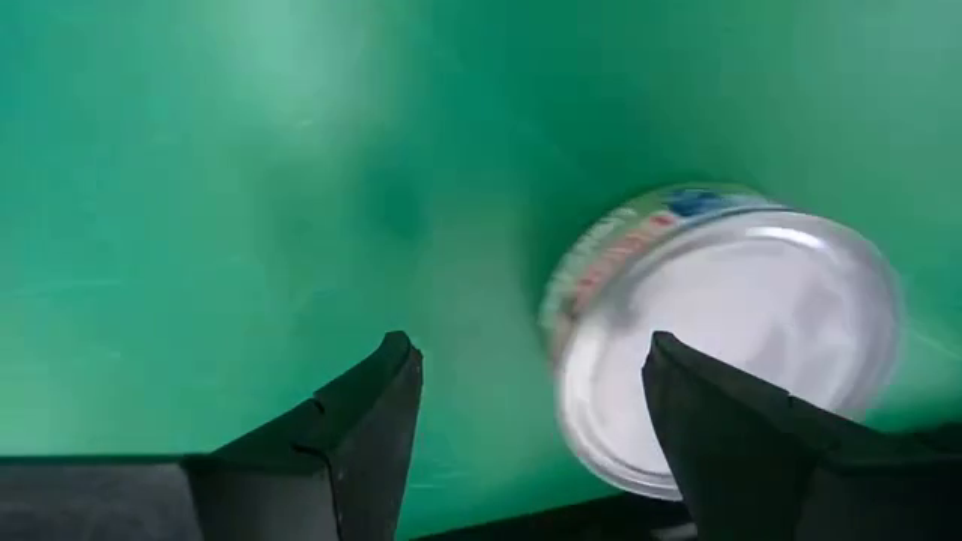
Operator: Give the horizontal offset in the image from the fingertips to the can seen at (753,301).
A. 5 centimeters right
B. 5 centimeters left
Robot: A. 5 centimeters right
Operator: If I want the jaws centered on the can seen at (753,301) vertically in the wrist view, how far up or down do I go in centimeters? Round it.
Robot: 1 centimeter up
